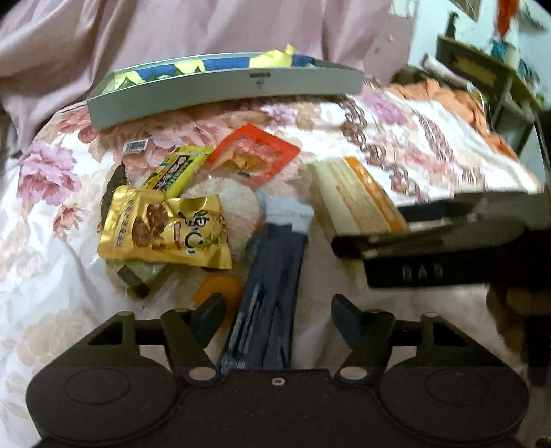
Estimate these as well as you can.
Input: Measure how far pixel [209, 266] and pixel [267, 308] are from each other. [cm] Leave out the unit.
Output: 5.0
Input: Estimate the camera's range to pixel [312, 146]. [cm] Leave out the unit.
Output: 32.4
Input: Please compute the straight-line distance between pixel [135, 329] and pixel [81, 150]. [cm] Leave out the unit.
Output: 26.9
Input: Say which is nearer to the lens: pixel [267, 308] or pixel [135, 329].
Output: pixel [135, 329]
Input: Need depth of pixel [81, 150] from the camera. [cm] Leave out the unit.
Output: 22.4
